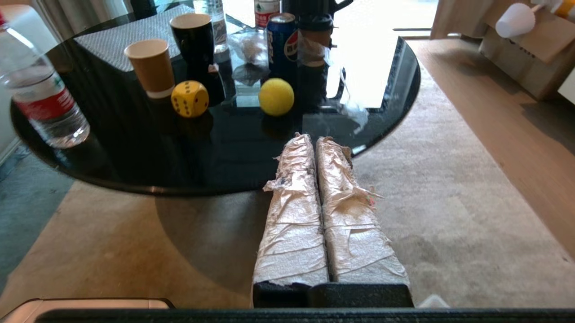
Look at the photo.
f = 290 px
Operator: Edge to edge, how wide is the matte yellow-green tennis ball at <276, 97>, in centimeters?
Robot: Roughly 6.4cm
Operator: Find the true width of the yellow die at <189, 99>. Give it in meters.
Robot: Roughly 0.069m
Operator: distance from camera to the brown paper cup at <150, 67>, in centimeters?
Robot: Roughly 55.1cm
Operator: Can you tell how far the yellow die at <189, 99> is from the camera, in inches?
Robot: Roughly 20.5in
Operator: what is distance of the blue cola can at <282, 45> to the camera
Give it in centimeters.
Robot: Roughly 60.9cm
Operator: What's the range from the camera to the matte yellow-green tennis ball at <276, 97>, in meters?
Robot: Roughly 0.514m
